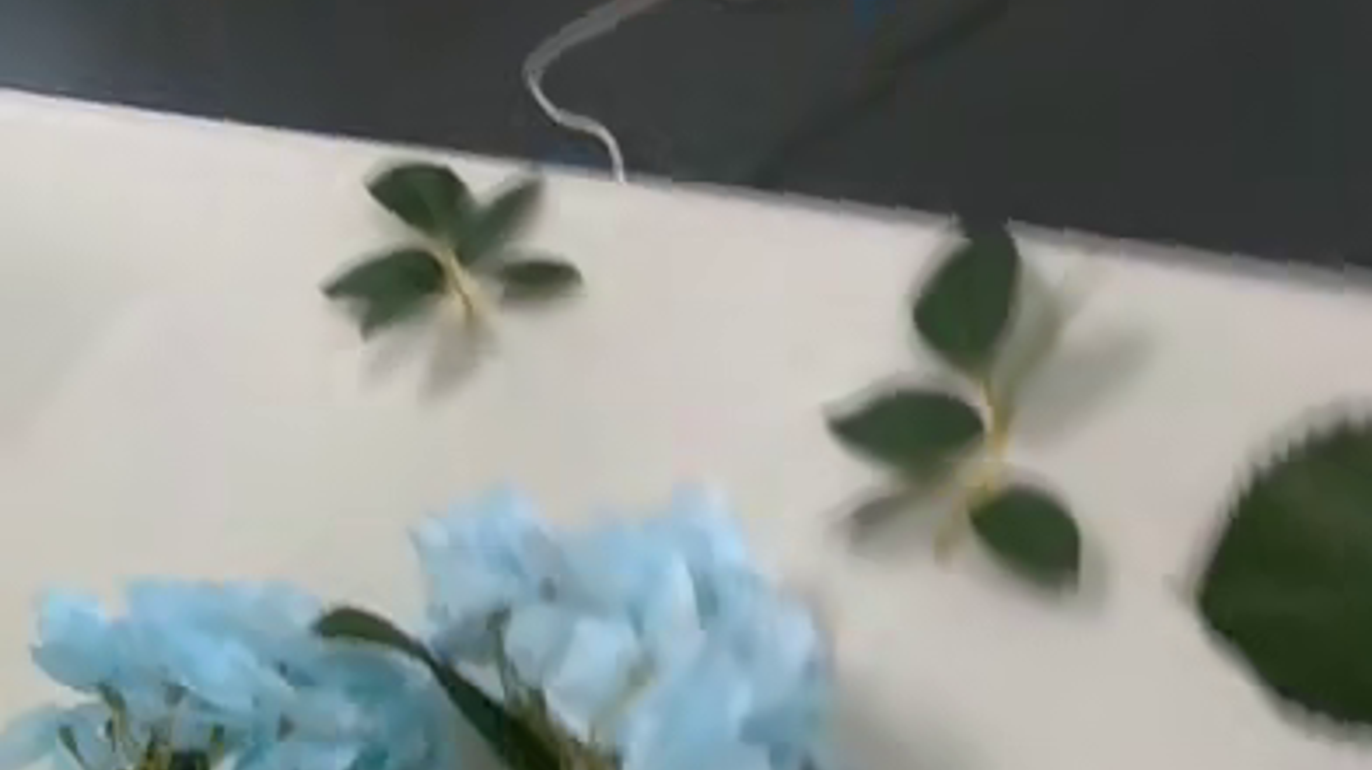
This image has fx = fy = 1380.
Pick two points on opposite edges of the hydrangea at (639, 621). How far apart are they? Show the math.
Real size ≈ 12.7 cm
Opposite edges: (485, 500), (827, 768)
Apparent size = sqrt((827 - 485)^2 + (768 - 500)^2) = 434 px
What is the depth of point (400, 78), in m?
2.048
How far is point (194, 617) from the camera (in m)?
0.432
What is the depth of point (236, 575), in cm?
55.8
